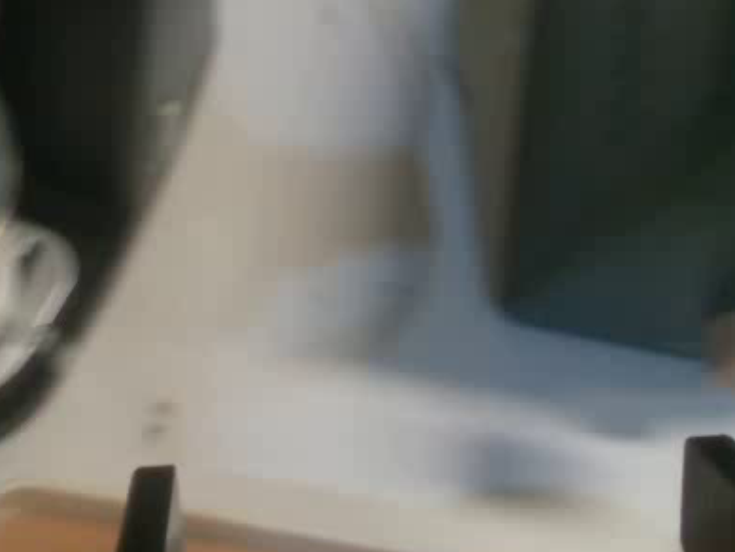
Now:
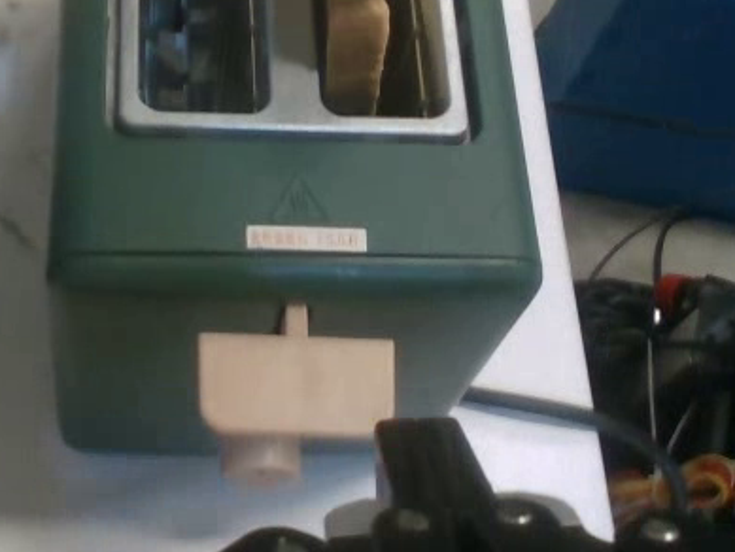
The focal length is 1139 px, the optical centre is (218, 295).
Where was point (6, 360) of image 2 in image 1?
[434, 212]
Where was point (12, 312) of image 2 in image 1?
[443, 163]
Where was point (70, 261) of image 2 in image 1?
out of view
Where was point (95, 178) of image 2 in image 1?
out of view
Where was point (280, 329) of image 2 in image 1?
out of view
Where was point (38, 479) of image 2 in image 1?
[460, 343]
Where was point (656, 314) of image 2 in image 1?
out of view
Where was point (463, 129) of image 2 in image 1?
out of view
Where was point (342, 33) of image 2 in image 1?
out of view
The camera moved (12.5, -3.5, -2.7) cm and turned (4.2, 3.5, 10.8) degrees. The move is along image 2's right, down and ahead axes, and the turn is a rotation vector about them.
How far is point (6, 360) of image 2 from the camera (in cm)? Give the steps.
In image 1: (434, 212)
Lens distortion: small
With the camera's turn undone = (434, 212) rotated by (-4.2, -3.5, -10.8) degrees = (351, 264)
Disparity in x = 351 - 6 = 345 px
Pixels from centre = 351 - 218 = 133 px
Depth = (focal length * move right - pixels from centre * move ahead) / disparity = (1139 * 12.5 - 133 * (-2.7)) / 345 = (14237.5 - (-359.1)) / 345 = 14596.6 / 345 = 42.3 cm
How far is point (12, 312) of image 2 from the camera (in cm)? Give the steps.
In image 1: (443, 163)
Lens distortion: small
With the camera's turn undone = (443, 163) rotated by (-4.2, -3.5, -10.8) degrees = (350, 215)
Disparity in x = 350 - 12 = 338 px
Pixels from centre = 350 - 218 = 132 px
Depth = (focal length * move right - pixels from centre * move ahead) / disparity = (1139 * 12.5 - 132 * (-2.7)) / 338 = (14237.5 - (-356.4)) / 338 = 14593.9 / 338 = 43.2 cm
